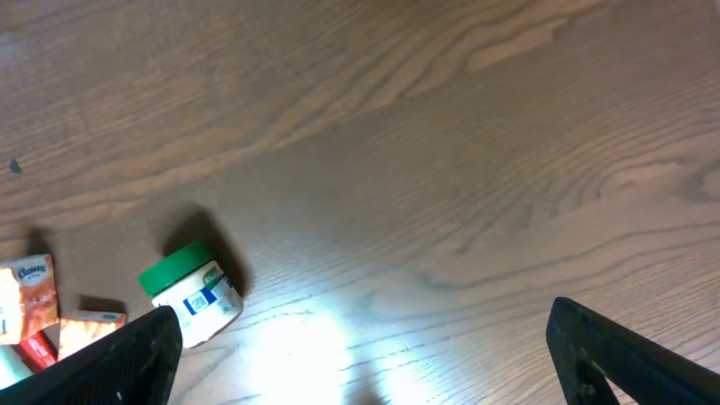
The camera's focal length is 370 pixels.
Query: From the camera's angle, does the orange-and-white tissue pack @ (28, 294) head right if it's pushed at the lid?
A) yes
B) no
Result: A)
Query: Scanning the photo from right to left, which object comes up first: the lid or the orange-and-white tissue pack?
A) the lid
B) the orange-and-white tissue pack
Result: A)
